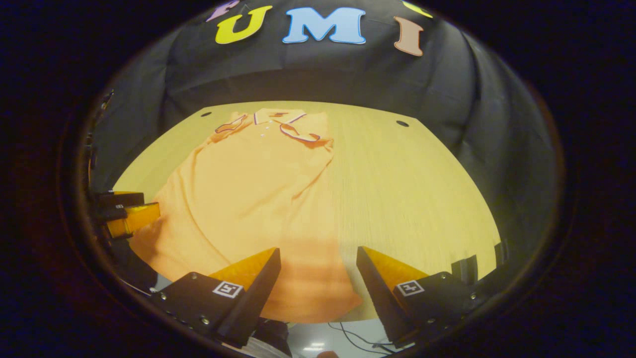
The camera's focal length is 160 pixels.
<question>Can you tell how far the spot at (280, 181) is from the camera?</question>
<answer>About 10.2 inches</answer>
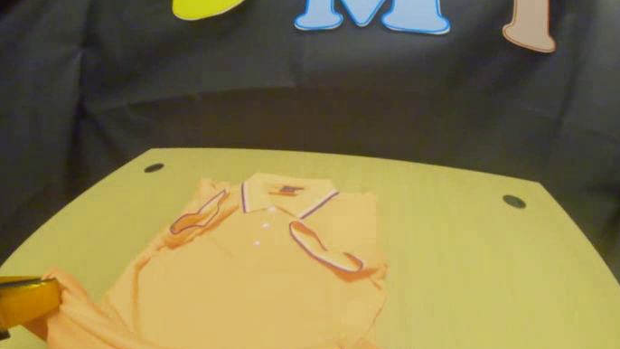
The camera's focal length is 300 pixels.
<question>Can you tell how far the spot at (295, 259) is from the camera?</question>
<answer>About 13.8 inches</answer>
